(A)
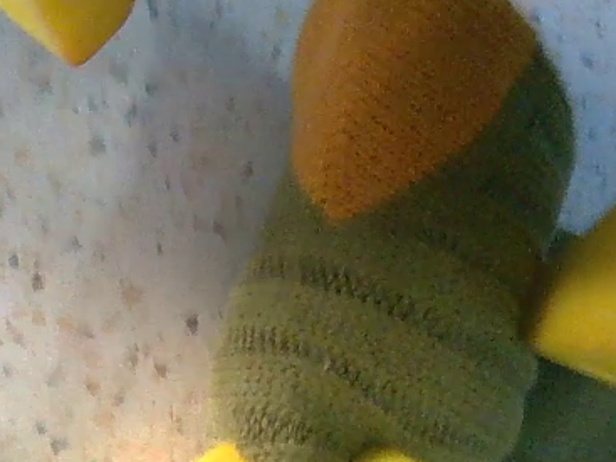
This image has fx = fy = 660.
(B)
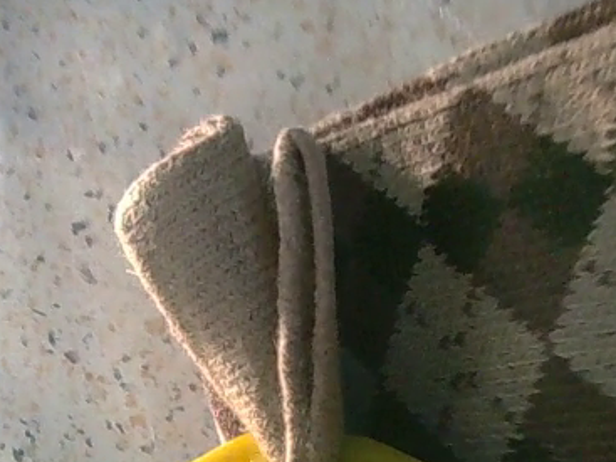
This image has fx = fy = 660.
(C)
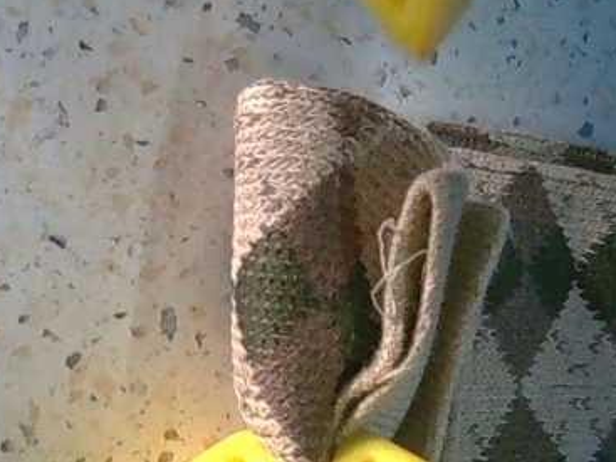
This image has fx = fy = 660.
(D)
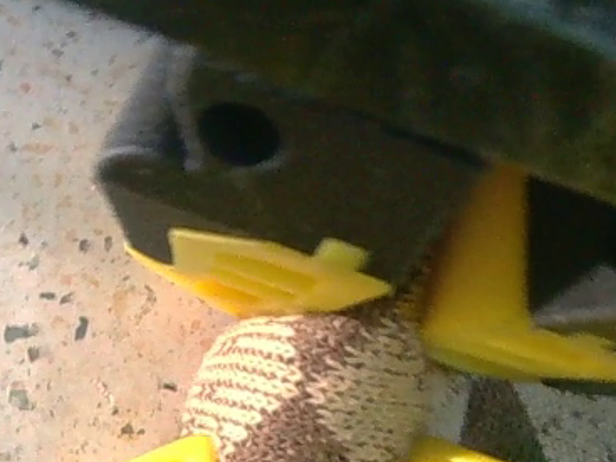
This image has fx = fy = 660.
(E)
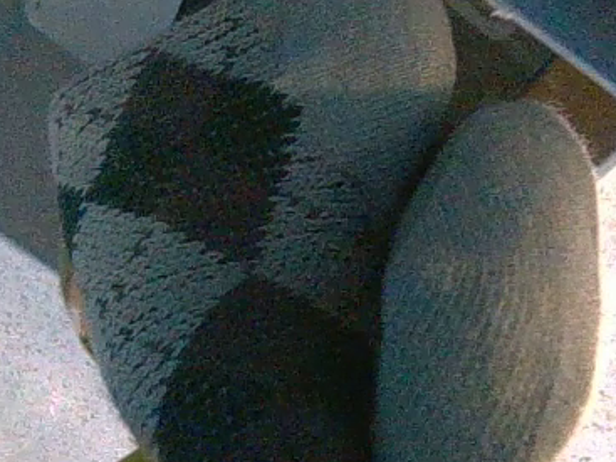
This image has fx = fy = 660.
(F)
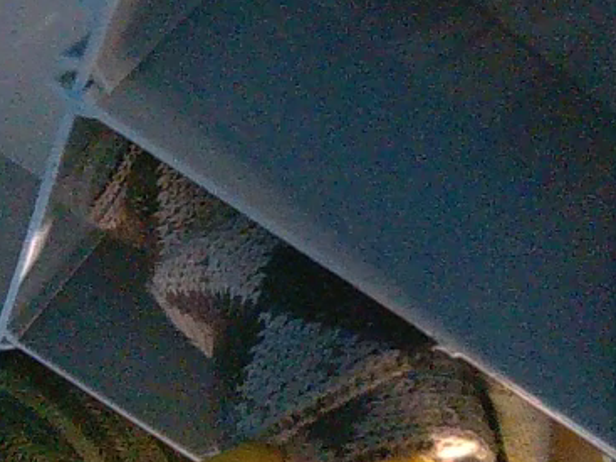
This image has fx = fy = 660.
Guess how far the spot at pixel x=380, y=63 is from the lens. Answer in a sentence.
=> The distance between the lens and the spot at pixel x=380, y=63 is 95 mm.
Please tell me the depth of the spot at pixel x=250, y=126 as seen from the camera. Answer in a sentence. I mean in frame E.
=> Relative to the camera, the spot at pixel x=250, y=126 sits at a depth of 72 mm.
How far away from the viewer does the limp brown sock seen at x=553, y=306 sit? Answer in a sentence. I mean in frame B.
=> The limp brown sock seen at x=553, y=306 is at a depth of 95 mm.
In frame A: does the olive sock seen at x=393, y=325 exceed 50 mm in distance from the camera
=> Yep.
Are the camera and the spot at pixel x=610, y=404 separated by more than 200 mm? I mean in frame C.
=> Nope.
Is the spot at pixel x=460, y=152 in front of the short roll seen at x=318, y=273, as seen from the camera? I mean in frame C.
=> Nope.
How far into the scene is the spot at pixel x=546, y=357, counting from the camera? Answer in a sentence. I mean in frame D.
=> Relative to the camera, the spot at pixel x=546, y=357 sits at a depth of 67 mm.
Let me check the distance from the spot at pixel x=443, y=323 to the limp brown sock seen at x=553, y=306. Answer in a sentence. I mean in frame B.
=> distance from the spot at pixel x=443, y=323 to the limp brown sock seen at x=553, y=306 is roughly 17 mm
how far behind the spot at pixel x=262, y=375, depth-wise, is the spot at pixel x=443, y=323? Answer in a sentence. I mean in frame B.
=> How much farther the spot at pixel x=443, y=323 is than the spot at pixel x=262, y=375 from the camera: 23 mm.
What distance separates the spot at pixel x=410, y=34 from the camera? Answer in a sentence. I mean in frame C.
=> The spot at pixel x=410, y=34 appears at a camera distance of 71 mm.
